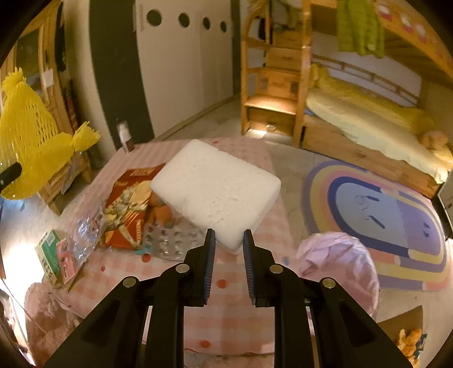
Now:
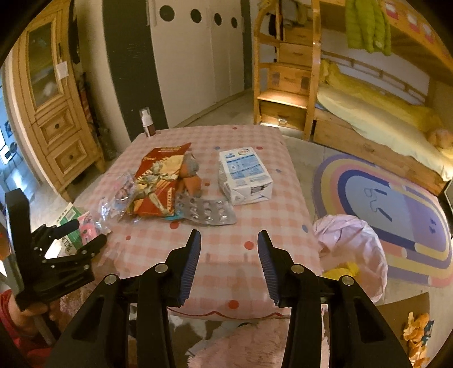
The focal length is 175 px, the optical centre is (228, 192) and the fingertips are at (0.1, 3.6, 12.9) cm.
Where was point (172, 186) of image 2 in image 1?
[141, 218]
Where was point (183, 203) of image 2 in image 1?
[152, 237]
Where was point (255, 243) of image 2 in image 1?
[229, 280]
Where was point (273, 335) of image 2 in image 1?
out of view
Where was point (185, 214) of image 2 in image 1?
[153, 250]
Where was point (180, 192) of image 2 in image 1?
[150, 223]
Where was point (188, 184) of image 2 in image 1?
[158, 214]
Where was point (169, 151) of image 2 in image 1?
[140, 175]
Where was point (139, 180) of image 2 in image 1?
[109, 209]
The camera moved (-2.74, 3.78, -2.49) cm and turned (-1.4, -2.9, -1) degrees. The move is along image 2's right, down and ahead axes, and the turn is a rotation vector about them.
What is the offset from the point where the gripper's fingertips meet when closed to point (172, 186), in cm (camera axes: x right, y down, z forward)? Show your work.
Match in image 1: (141, 218)
Lens distortion: too large to triangulate
Depth ≈ 25.2 cm
Right of the camera ≈ -8.3 cm
Down from the camera ≈ -0.9 cm
Offset = (right, down, depth) - fingertips = (-8.3, -0.9, 25.2) - (0.1, 3.6, 12.9) = (-8.4, -4.5, 12.3) cm
Between the fingers? no
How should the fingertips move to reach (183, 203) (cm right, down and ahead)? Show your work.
Match in image 1: (152, 237)
Lens distortion: too large to triangulate
Depth ≈ 24.8 cm
Right of the camera ≈ -6.6 cm
Down from the camera ≈ 1.5 cm
Offset = (right, down, depth) - fingertips = (-6.6, 1.5, 24.8) - (0.1, 3.6, 12.9) = (-6.7, -2.1, 11.9) cm
Between the fingers? no
